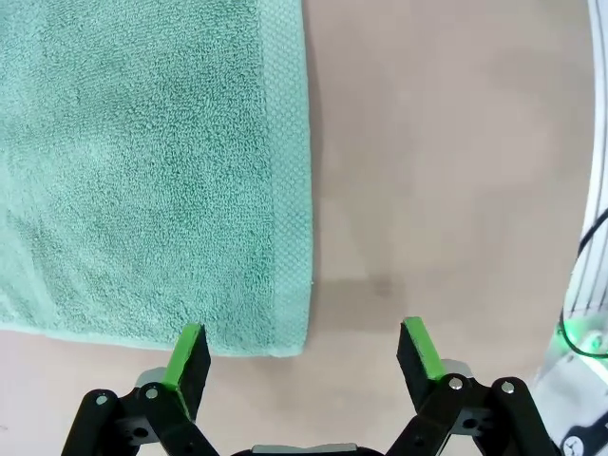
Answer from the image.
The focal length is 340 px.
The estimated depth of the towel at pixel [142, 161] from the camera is 14 cm.
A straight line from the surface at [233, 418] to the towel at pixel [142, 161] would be 16 cm long.
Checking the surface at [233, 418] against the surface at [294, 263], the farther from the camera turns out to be the surface at [233, 418].
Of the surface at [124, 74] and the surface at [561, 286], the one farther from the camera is the surface at [561, 286].
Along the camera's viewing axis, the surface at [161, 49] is 12 cm out.
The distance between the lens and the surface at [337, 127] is 13 cm.
